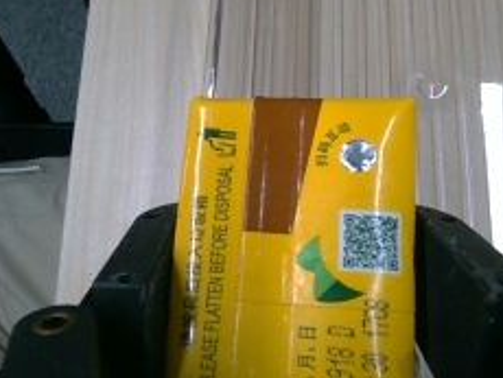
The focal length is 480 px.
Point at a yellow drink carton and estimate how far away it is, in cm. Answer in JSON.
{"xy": [291, 291], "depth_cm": 7.7}
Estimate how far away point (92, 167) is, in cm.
20.8
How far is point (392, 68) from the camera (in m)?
0.21
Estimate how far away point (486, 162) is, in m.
0.19
